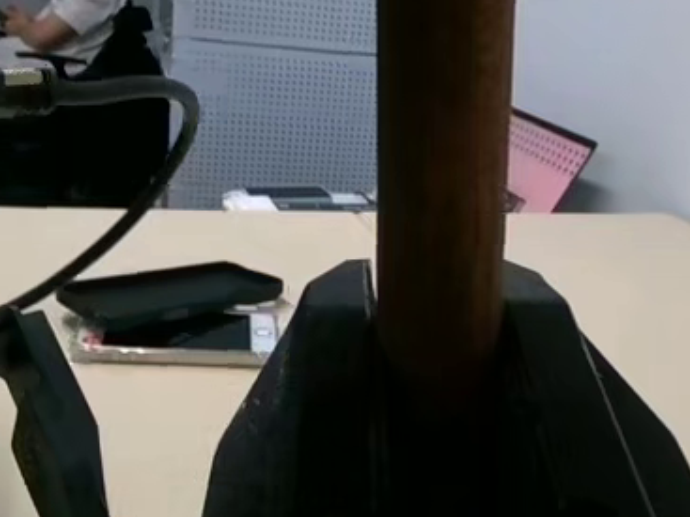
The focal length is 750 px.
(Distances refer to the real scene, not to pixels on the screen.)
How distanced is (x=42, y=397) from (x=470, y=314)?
132 mm

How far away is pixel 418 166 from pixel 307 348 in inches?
0.80

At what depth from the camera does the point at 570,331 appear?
7.4 centimetres

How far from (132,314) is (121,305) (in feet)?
0.047

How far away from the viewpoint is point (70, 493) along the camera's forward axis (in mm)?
160

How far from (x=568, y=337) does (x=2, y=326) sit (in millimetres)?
163

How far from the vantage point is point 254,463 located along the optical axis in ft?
0.205

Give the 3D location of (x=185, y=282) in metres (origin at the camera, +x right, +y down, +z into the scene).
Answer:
(-0.110, 0.016, 0.510)

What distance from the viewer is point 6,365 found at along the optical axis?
0.601 feet

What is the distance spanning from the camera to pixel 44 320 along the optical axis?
0.189 meters

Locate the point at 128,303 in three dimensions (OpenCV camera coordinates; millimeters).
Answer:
(-137, 28, 471)

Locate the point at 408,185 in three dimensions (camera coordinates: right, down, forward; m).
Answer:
(0.006, -0.007, 0.068)

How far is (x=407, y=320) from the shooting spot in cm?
7.1

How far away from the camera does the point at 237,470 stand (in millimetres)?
63

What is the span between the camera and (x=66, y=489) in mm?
160

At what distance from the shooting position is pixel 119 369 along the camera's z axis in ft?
1.400

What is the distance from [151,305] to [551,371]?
42.8 centimetres

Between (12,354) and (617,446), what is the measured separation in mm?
159
